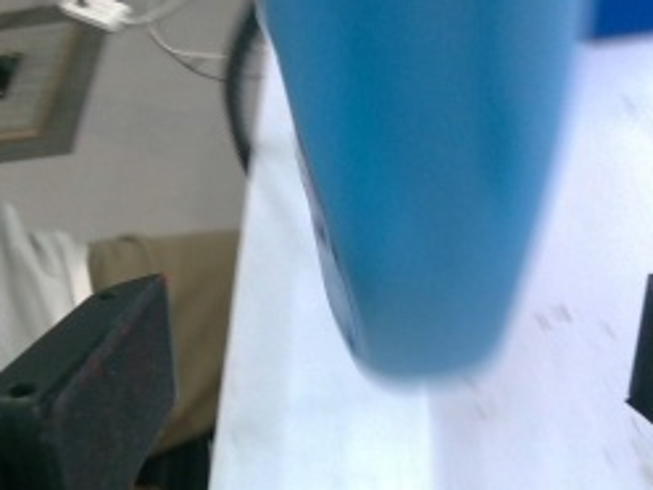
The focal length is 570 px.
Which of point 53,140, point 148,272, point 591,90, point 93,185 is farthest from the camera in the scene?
point 53,140

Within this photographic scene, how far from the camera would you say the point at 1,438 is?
62 millimetres

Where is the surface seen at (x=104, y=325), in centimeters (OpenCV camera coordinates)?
(-3.0, 1.1, 7.8)

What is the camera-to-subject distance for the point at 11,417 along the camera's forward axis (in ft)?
0.201

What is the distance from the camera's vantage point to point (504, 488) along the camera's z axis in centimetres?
22.7

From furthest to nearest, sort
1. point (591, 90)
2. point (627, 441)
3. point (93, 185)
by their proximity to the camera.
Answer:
1. point (93, 185)
2. point (591, 90)
3. point (627, 441)

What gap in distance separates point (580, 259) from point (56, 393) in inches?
10.40

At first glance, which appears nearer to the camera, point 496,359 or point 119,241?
point 496,359

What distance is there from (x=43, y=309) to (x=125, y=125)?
1022mm

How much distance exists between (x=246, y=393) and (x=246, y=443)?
0.024 metres

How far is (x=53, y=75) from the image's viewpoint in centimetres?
146.8

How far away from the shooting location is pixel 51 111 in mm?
1411

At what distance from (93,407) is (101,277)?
368 millimetres

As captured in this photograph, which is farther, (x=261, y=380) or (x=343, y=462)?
(x=261, y=380)

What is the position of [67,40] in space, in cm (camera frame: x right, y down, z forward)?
(-67.7, -53.3, 154.6)

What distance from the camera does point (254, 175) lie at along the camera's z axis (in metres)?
0.347

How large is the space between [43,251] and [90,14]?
1.387 metres

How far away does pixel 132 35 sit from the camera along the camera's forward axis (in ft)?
4.998

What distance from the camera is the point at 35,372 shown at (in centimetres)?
6.7

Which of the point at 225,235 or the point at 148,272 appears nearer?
the point at 148,272

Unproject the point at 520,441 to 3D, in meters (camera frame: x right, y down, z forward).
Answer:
(0.082, 0.083, 0.236)

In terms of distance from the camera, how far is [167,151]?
1261 millimetres

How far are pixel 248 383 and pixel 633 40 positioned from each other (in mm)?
310
